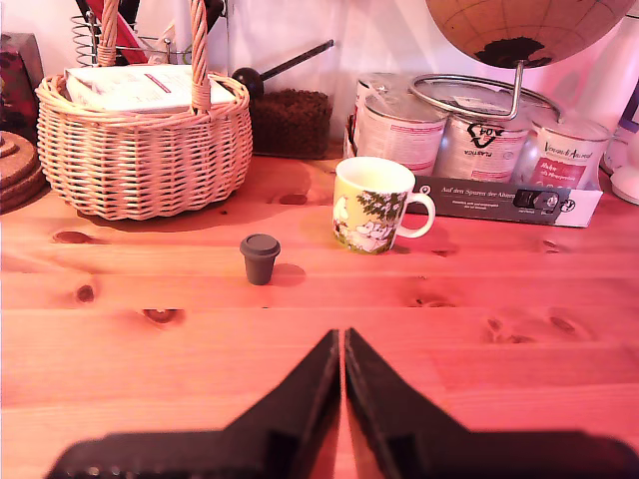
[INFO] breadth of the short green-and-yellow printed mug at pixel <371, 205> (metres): 0.10
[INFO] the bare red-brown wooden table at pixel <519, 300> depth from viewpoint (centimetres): 44
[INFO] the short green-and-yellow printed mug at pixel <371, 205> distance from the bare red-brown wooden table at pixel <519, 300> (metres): 0.17
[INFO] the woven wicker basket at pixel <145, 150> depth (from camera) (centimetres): 42
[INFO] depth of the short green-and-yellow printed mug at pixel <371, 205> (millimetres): 439
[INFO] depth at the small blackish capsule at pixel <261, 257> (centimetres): 39
